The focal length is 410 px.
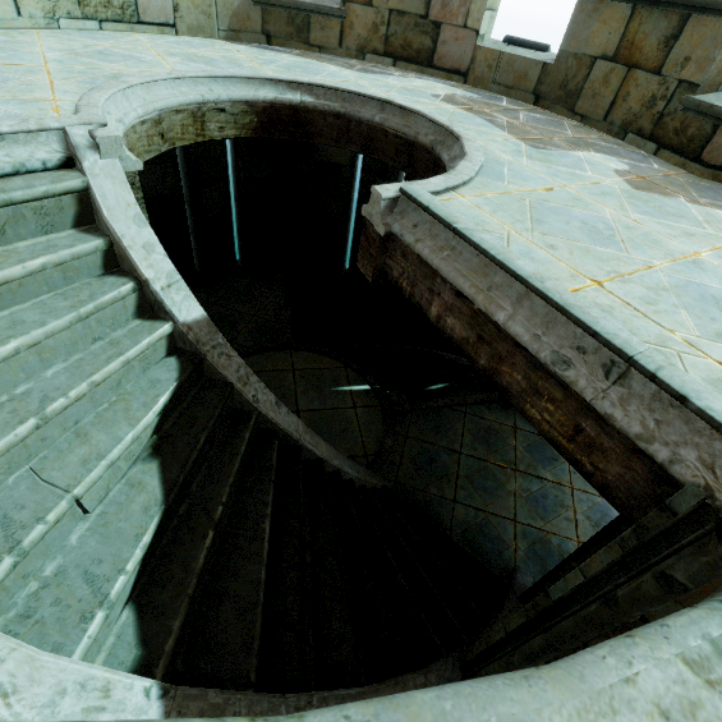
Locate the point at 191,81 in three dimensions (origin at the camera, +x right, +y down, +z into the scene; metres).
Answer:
(-1.88, -3.10, 4.59)

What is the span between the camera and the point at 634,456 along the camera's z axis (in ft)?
5.98

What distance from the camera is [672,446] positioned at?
1660 millimetres

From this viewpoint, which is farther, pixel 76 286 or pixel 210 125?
pixel 210 125

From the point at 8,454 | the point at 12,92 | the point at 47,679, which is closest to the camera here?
the point at 47,679

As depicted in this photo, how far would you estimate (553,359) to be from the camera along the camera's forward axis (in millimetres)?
2003

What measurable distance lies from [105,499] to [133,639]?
849mm

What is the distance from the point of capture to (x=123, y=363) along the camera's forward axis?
288 centimetres

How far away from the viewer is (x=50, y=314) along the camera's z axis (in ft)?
8.71

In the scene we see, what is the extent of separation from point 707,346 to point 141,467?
3.49 meters

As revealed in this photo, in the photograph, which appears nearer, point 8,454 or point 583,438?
point 583,438

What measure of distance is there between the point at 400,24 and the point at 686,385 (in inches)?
300

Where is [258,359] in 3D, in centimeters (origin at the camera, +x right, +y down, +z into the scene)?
(-195, -2, 786)

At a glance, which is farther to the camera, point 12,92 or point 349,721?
point 12,92

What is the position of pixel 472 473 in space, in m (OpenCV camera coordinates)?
(1.82, 1.84, 6.63)

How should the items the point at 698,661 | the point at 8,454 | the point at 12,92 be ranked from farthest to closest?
1. the point at 12,92
2. the point at 8,454
3. the point at 698,661

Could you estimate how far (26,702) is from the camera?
1847 millimetres

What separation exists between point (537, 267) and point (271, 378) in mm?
5822

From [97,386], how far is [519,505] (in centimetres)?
592

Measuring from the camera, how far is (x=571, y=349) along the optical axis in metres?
1.99

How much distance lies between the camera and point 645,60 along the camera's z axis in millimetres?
4988

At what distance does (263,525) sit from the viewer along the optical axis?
3212 millimetres

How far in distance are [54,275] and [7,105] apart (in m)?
1.64
